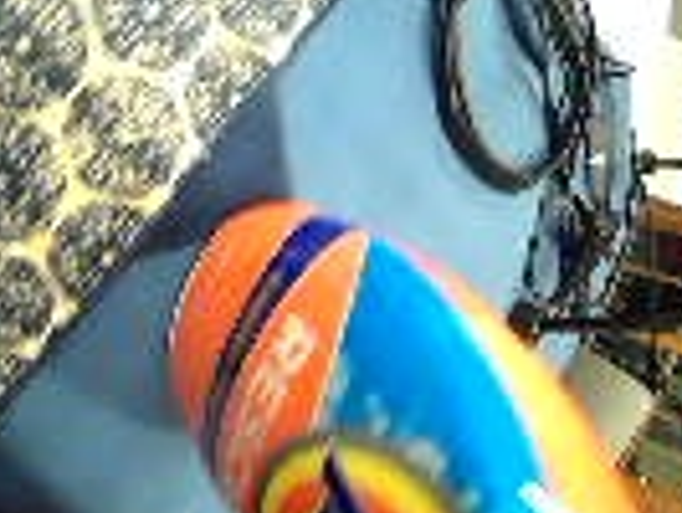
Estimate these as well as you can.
Question: Does the spot at (x=325, y=151) appear closer to the camera than the spot at (x=258, y=38) in this picture? Answer yes or no.
Answer: no

Question: Does the spot at (x=264, y=2) appear closer to the camera than the spot at (x=458, y=300) in this picture? Answer yes or no.
Answer: no

Question: From where this photo was taken, how far away is the spot at (x=341, y=330)?
Answer: 0.088 meters

Question: Along the viewing direction, how far away is the spot at (x=99, y=2)?
Answer: 0.086 meters

